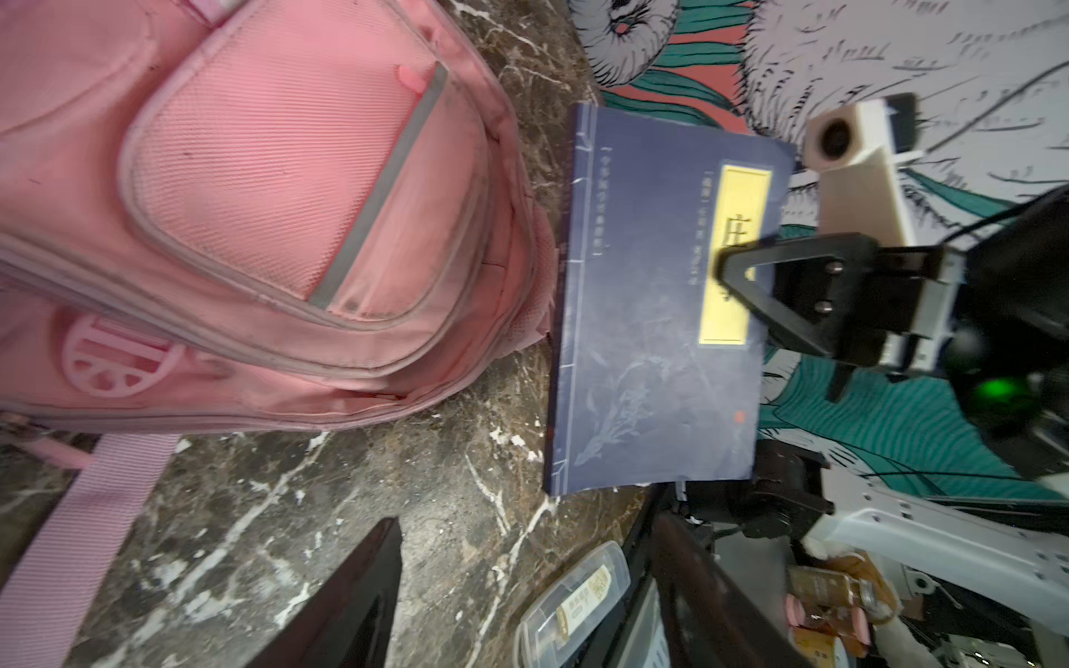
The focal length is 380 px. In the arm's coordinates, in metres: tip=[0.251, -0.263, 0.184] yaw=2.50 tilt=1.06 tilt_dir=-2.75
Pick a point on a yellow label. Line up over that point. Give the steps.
Yellow label: at (725, 318)
Going straight down, the gripper lands at: (311, 510)
Error right in the image ~ 0.147 m
Error up in the image ~ 0.094 m
Image right, in the arm's axes = (cos(yaw), sin(yaw)) = (cos(2.50), sin(2.50)) = (-0.801, 0.598)
Image up, in the arm's axes = (-sin(yaw), cos(yaw)) = (-0.598, -0.801)
Move = error right * image right + error up * image up = 0.147 * (-0.801, 0.598) + 0.094 * (-0.598, -0.801) = (-0.174, 0.013) m
Target = tip + move = (0.251, -0.263) + (-0.174, 0.013) = (0.077, -0.250) m
Length of the move = sqrt((-0.174)**2 + 0.013**2) = 0.174 m
Lined up already (within 0.02 m)? 0.174 >= 0.02, so no
